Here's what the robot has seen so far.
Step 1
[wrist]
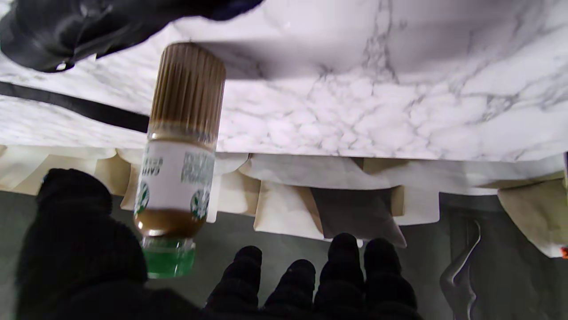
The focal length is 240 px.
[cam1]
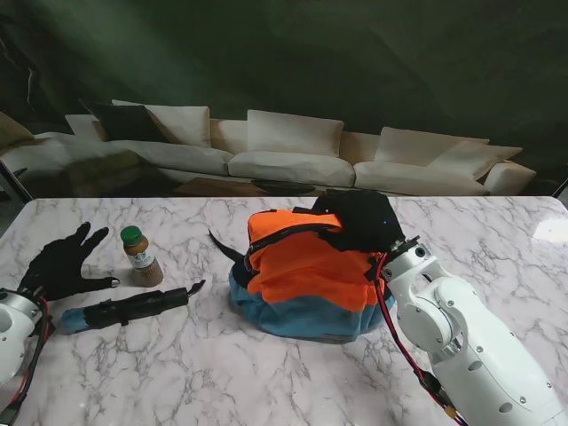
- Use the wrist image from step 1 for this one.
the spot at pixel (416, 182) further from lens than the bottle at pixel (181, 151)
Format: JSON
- {"estimate": true}
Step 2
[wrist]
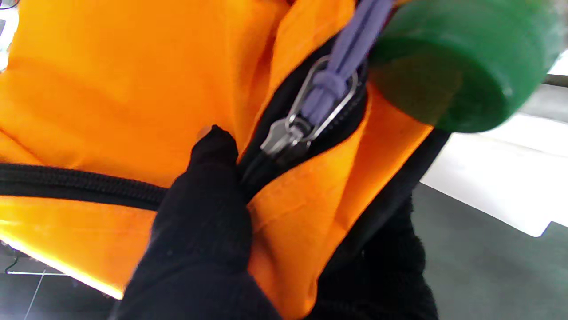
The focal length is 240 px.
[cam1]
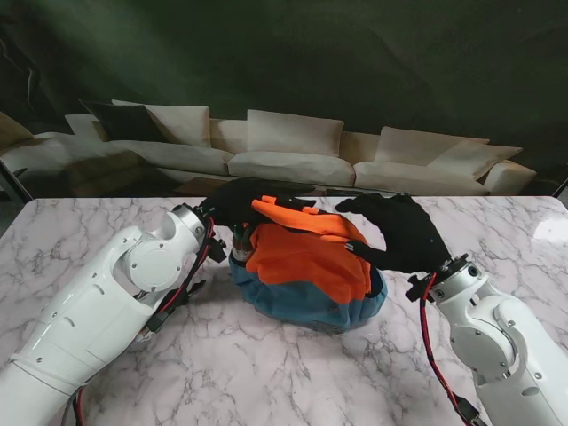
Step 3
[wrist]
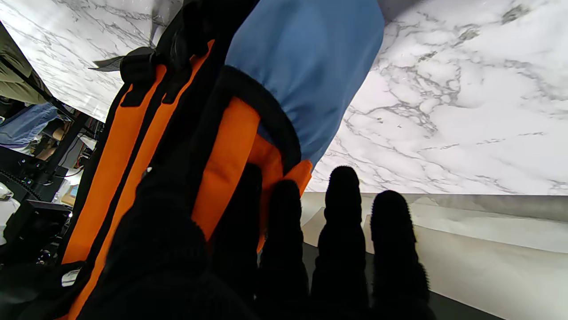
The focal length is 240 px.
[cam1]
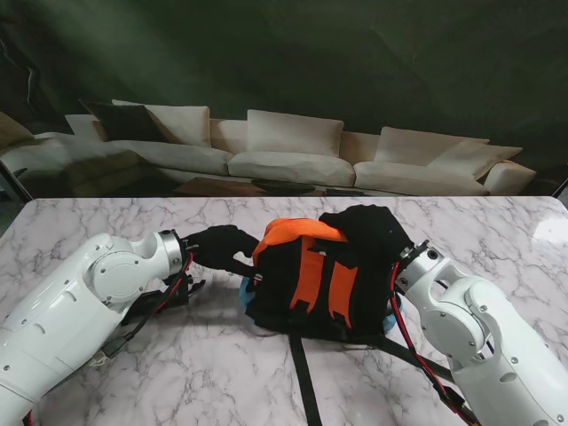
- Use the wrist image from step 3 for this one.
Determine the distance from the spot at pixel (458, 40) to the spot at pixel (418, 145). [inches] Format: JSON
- {"estimate_in": 6.1}
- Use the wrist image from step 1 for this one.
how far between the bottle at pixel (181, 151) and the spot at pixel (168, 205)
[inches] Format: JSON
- {"estimate_in": 1.5}
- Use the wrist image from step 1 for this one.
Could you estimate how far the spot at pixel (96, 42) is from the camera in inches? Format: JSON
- {"estimate_in": 4.6}
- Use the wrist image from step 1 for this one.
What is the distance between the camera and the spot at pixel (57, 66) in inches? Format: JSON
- {"estimate_in": 6.7}
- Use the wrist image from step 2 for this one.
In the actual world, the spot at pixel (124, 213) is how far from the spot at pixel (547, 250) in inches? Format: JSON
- {"estimate_in": 23.9}
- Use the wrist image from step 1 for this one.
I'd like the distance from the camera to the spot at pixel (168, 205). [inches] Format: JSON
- {"estimate_in": 6.4}
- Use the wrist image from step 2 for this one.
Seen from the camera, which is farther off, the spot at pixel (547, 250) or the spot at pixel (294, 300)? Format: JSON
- {"estimate": "spot at pixel (547, 250)"}
